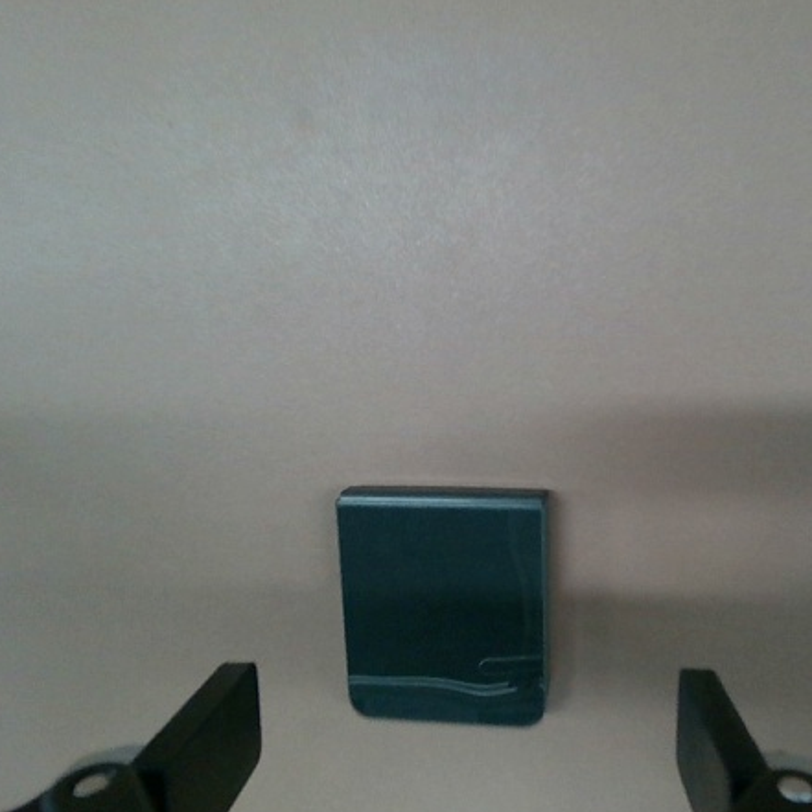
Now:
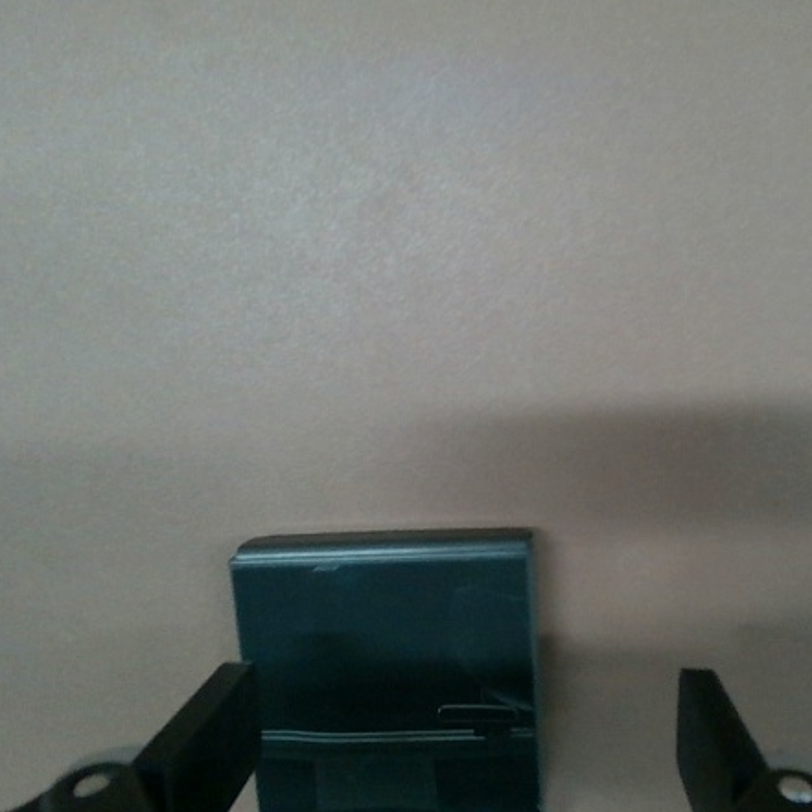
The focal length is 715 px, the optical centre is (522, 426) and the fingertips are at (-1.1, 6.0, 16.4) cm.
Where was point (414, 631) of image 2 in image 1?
[458, 560]
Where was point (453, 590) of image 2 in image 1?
[484, 533]
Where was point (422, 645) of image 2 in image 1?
[463, 571]
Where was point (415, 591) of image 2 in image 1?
[460, 531]
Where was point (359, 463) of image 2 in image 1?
[419, 433]
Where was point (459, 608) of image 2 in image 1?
[491, 546]
